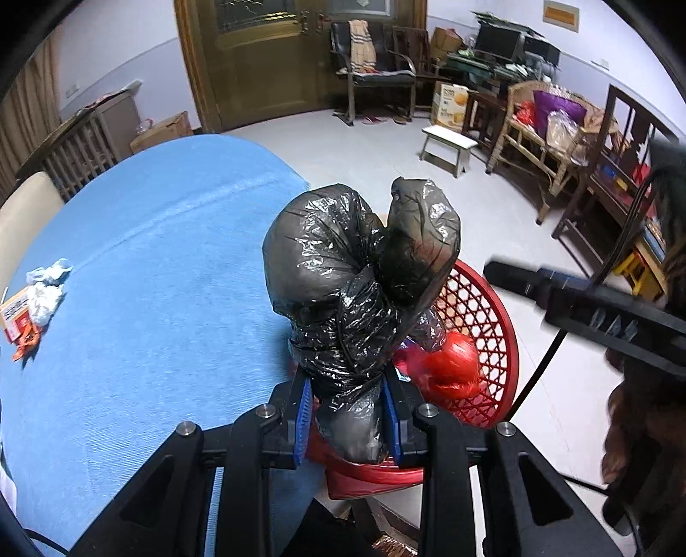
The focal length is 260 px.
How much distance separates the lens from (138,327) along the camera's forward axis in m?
0.186

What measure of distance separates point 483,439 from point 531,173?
186.3 centimetres

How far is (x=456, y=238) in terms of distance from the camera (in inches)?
3.14

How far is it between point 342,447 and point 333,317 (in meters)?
0.053

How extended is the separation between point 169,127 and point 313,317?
7.496ft

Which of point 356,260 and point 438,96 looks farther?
point 438,96

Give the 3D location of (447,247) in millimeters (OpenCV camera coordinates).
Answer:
(33, -15, 78)

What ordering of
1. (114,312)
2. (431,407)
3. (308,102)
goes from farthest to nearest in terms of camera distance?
(308,102) → (114,312) → (431,407)

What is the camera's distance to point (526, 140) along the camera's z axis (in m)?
1.115

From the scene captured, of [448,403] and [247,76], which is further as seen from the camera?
[247,76]

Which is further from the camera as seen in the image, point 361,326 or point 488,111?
point 488,111

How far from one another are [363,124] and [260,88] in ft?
3.467

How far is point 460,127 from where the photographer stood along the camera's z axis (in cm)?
174.5

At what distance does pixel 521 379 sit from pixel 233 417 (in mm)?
937

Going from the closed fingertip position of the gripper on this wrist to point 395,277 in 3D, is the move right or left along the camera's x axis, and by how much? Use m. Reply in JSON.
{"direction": "right", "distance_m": 0.019}

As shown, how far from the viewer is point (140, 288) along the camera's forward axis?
209 millimetres

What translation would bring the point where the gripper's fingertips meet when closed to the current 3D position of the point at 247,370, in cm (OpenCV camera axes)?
(-6.4, 1.7, 3.6)

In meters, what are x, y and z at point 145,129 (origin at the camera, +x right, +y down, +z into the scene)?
(-1.727, -1.455, 1.487)

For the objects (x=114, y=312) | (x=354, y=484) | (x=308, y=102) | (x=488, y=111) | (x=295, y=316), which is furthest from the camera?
(x=308, y=102)

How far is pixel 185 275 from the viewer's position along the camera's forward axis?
21.5cm

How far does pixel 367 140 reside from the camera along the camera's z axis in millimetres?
1659

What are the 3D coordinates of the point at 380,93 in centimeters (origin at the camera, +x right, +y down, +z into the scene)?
(39.5, -200.5, 205.7)

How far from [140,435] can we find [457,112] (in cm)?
246.5

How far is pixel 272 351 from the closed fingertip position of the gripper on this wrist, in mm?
64

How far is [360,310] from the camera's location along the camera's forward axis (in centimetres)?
9.2

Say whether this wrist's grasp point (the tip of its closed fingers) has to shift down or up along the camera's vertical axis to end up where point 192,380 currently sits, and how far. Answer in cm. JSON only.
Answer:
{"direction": "down", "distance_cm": 2.8}

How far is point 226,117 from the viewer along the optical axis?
6.311ft
